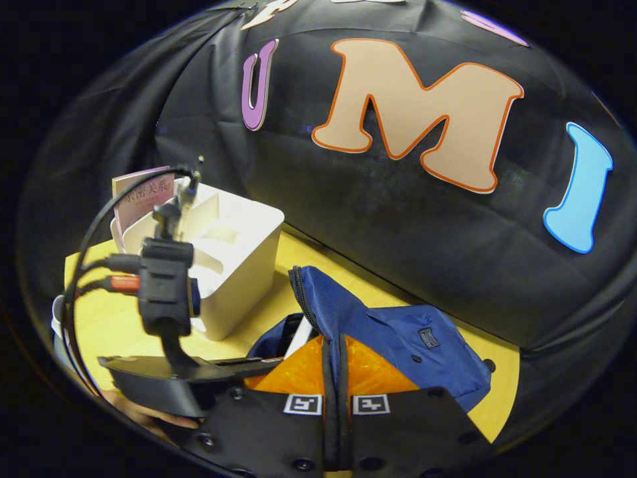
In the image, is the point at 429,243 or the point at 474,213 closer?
the point at 474,213

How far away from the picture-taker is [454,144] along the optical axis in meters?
0.27

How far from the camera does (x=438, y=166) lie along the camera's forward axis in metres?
0.31

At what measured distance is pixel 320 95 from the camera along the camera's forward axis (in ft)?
1.14

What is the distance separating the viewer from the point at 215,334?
11.37 inches

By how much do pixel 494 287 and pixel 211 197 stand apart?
0.68m

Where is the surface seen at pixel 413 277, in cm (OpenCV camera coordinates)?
(22.8, 10.7, 46.8)

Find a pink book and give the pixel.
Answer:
(138, 199)

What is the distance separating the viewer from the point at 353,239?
518 mm

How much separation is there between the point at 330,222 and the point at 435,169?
0.957 ft

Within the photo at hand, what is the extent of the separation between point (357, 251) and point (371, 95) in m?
0.41

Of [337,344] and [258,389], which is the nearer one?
[258,389]

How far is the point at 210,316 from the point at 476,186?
0.49m

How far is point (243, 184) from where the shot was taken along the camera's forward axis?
2.004 feet

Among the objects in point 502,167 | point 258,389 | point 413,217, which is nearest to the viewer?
point 258,389

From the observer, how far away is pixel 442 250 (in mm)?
388

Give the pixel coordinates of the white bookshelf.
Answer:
(237,246)

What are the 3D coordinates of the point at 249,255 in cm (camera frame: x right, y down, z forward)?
(-10.6, 2.9, 31.4)

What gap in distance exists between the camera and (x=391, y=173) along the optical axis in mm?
372
